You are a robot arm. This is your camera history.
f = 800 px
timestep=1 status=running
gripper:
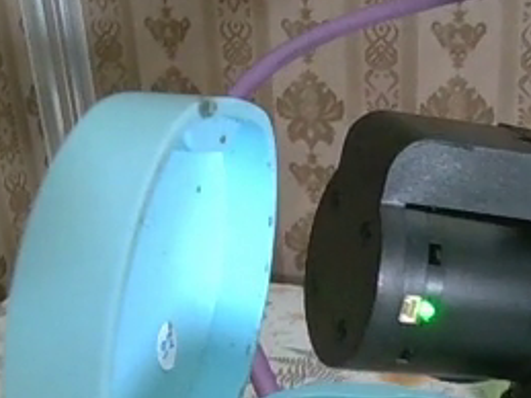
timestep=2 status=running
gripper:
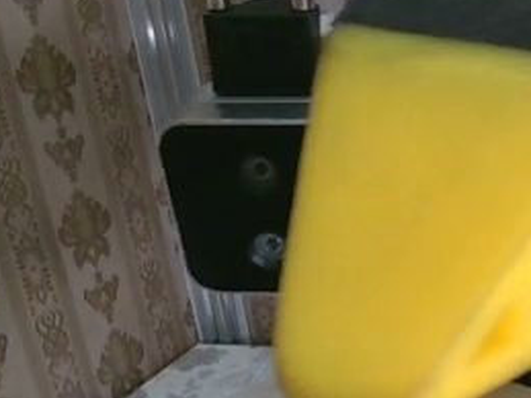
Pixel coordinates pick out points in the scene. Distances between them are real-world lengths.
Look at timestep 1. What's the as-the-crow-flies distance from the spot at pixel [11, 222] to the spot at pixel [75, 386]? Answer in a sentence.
In the real scene, the spot at pixel [11, 222] and the spot at pixel [75, 386] are separated by 79.3 centimeters, point to point.
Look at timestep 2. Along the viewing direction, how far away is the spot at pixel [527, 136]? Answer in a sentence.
The spot at pixel [527, 136] lies at roughly 6.4 centimeters from the camera.
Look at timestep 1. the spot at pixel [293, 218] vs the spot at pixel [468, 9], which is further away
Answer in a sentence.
When the spot at pixel [293, 218] and the spot at pixel [468, 9] are compared by camera distance, the farther is the spot at pixel [293, 218].
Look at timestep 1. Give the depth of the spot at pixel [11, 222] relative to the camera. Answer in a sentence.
The spot at pixel [11, 222] lies at roughly 82.2 centimeters from the camera.
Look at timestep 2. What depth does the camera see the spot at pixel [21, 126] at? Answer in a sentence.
The distance from the camera to the spot at pixel [21, 126] comes out to 70.3 centimeters.
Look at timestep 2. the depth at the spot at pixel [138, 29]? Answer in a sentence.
The spot at pixel [138, 29] appears at a camera distance of 82.5 centimeters.
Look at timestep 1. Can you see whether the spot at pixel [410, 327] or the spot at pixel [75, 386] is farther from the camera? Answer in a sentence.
Between the spot at pixel [410, 327] and the spot at pixel [75, 386], the object deeper in the scene is the spot at pixel [410, 327].
